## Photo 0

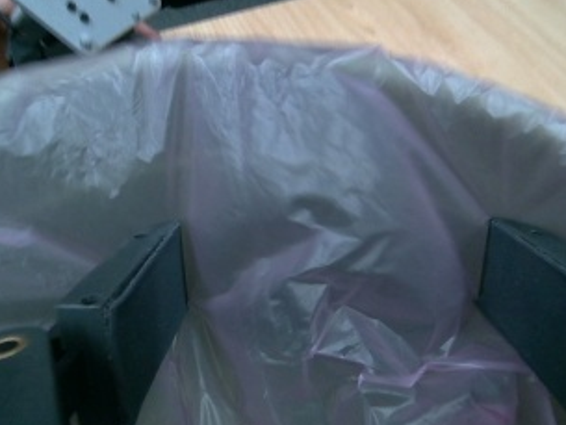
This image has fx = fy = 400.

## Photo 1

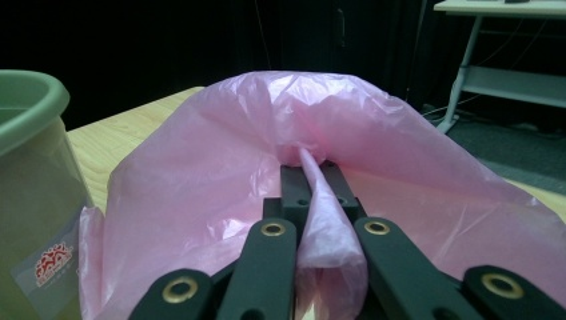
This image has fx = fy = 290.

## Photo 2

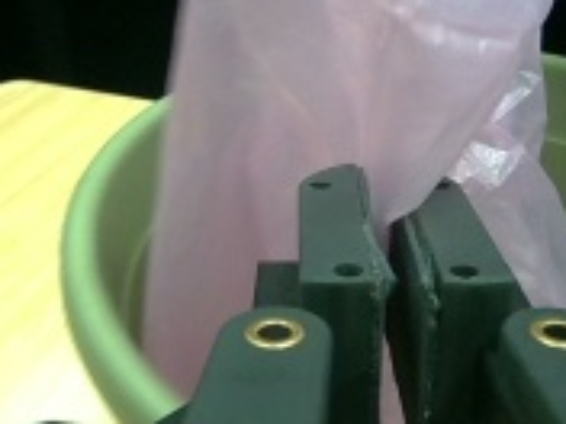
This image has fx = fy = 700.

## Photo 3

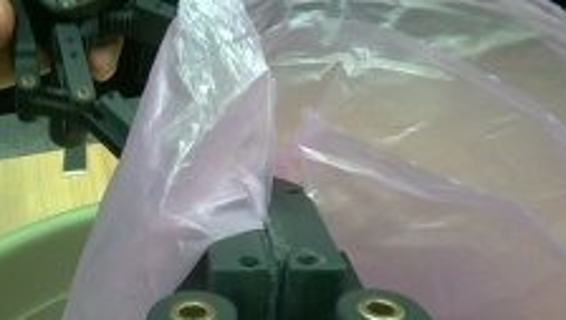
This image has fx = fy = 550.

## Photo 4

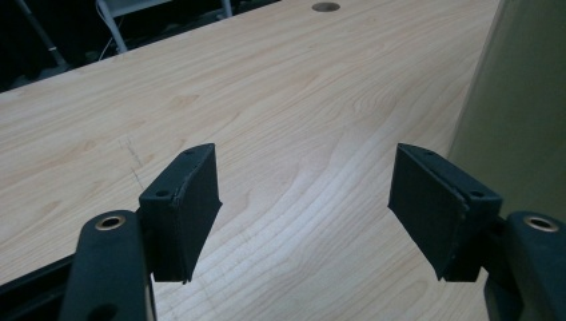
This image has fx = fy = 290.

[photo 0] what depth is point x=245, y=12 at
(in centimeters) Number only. 42.8
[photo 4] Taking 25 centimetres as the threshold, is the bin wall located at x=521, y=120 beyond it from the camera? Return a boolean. False
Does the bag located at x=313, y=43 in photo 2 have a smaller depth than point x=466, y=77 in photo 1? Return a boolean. True
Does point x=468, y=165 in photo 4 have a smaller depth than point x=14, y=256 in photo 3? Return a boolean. False
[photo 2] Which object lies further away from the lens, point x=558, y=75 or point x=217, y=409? point x=558, y=75
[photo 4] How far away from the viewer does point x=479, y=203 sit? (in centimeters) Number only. 6.9
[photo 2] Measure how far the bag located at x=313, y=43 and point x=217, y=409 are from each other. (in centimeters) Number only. 8.0
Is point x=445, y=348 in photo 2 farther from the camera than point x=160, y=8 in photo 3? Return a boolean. False
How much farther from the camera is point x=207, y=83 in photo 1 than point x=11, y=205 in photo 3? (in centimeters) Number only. 124.4
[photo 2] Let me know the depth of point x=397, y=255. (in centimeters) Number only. 9.9
